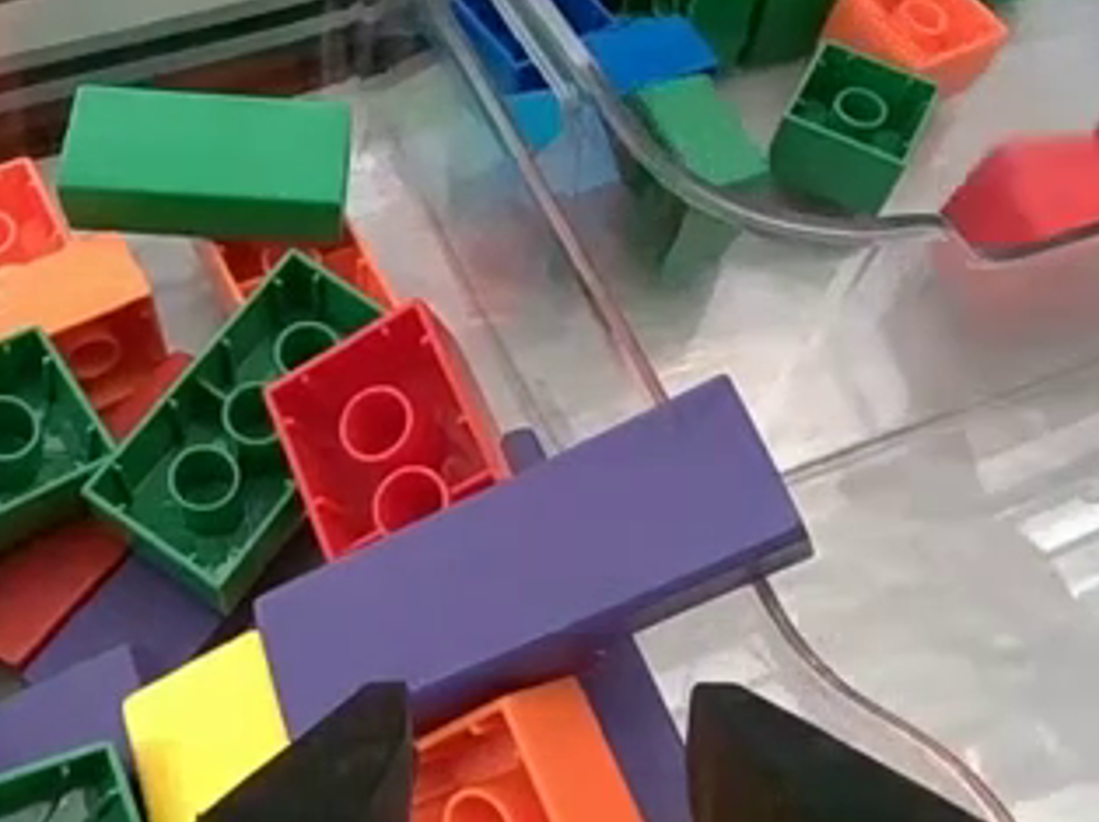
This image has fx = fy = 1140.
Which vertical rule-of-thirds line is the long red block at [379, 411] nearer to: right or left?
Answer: Left
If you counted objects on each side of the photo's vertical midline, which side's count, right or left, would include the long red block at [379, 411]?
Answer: Left
